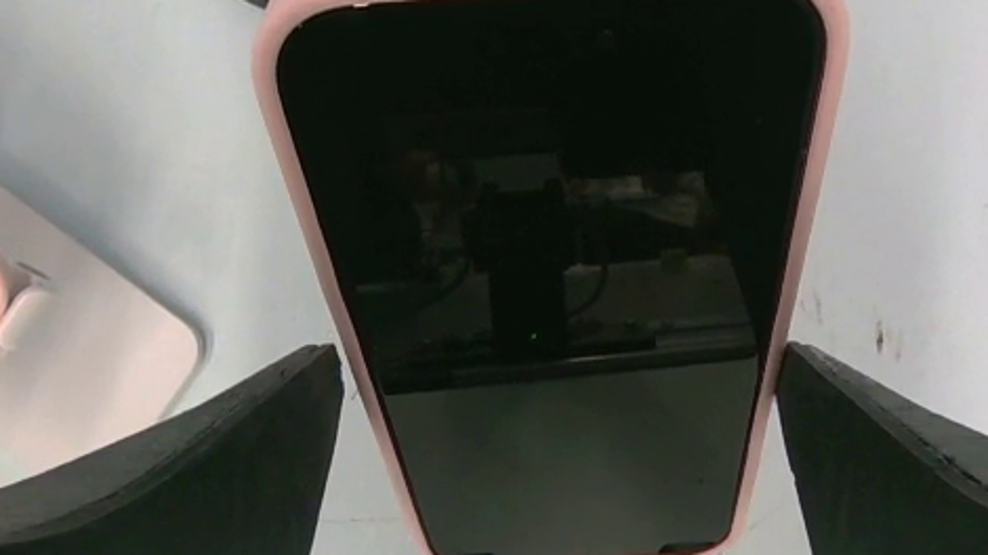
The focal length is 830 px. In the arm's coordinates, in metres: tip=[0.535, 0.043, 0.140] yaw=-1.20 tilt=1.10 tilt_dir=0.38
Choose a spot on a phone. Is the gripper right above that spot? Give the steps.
Phone: at (549, 146)
Going straight down, the gripper lands at: (555, 361)
Offset right in the picture: about 0.001 m
Offset up in the picture: about 0.024 m
Picture right, in the arm's axes = (cos(yaw), sin(yaw)) = (cos(-1.20), sin(-1.20)) = (0.362, -0.932)
Picture up, in the arm's axes = (-sin(yaw), cos(yaw)) = (0.932, 0.362)
Move = offset right * picture right + offset up * picture up = 0.001 * (0.362, -0.932) + 0.024 * (0.932, 0.362) = (0.023, 0.008) m
Target = tip + move = (0.535, 0.043) + (0.023, 0.008) = (0.558, 0.051) m
Distance to move = sqrt(0.023^2 + 0.008^2) = 0.024 m
Lined up (within 0.02 m)? 0.024 >= 0.02, so no
